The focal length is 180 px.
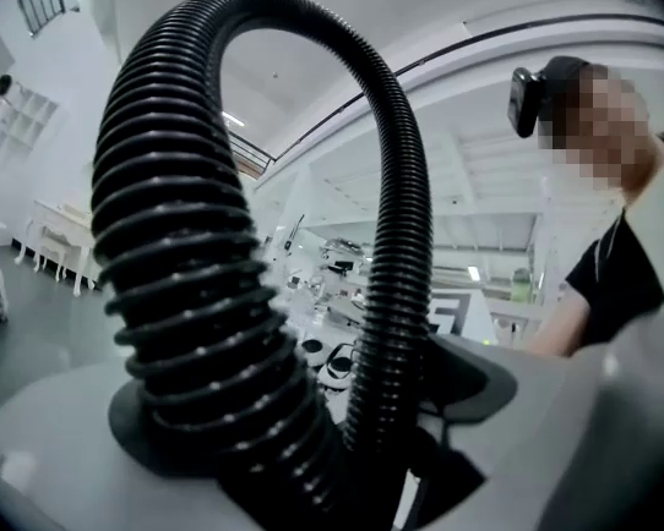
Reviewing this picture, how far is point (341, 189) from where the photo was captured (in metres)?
3.009

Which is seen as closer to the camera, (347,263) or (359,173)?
(347,263)

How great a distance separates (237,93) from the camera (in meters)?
4.084

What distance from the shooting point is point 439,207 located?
0.885 metres

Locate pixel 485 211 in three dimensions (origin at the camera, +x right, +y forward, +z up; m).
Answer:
(0.715, 0.700, 0.236)

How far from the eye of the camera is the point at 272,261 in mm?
1910

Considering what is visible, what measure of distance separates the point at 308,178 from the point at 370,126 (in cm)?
104.3

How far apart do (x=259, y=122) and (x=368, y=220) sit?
7089mm

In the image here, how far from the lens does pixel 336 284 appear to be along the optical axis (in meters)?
1.240

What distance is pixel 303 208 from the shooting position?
2071 mm

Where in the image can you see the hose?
(169, 241)

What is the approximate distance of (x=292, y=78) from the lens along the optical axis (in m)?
3.346

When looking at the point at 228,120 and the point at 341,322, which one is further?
the point at 228,120

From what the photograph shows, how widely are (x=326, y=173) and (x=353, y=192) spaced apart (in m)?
0.770

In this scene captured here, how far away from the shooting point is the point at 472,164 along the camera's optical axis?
151.7 centimetres

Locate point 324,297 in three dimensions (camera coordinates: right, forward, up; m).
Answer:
(-0.052, 1.227, -0.217)

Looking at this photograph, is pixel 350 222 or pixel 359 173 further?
pixel 359 173

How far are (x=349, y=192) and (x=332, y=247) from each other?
83.60 inches
